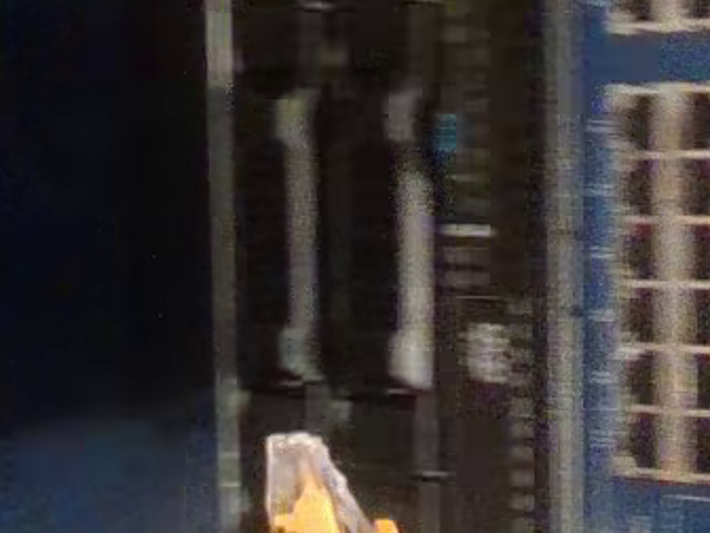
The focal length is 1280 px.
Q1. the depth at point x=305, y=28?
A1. about 304 millimetres

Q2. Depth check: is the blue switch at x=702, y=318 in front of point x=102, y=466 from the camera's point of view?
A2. yes

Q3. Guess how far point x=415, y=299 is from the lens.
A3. about 297 millimetres

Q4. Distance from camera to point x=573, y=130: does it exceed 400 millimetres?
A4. no

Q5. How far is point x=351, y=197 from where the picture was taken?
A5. about 302 millimetres

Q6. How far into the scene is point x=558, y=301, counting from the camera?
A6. about 289 millimetres

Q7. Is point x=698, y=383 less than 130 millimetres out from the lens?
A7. no

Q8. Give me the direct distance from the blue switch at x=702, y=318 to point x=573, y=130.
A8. about 51 millimetres

